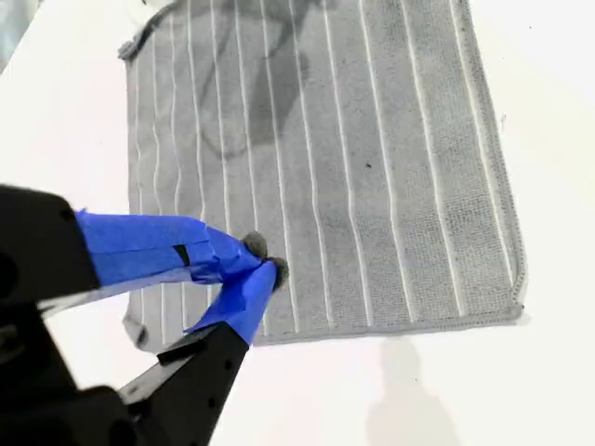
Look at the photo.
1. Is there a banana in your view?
No, there isn't one.
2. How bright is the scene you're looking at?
Very bright, with the white areas looking washed out
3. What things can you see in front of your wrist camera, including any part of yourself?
A striped grey cloth, a white surface and your blue-and-black gripper
4. With the towel seen at column 372, row 167 as zero, what's the depth of pixel column 48, row 39? Round it. Answer in a sentence.
With the towel seen at column 372, row 167 set to zero depth, pixel column 48, row 39 sits at 0.29 m.
